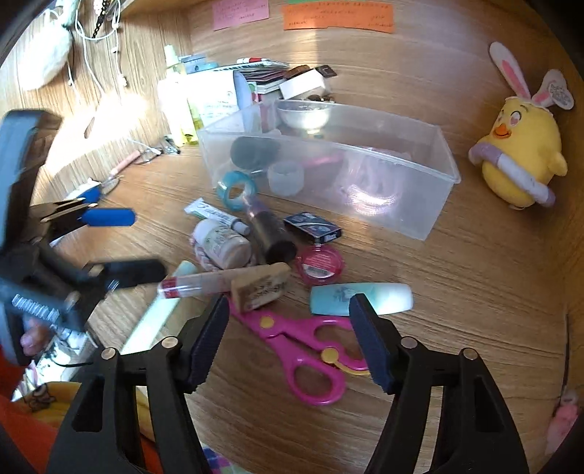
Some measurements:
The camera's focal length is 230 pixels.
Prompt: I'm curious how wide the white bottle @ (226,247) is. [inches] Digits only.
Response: 1.1

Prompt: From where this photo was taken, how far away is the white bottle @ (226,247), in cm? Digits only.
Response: 16.0

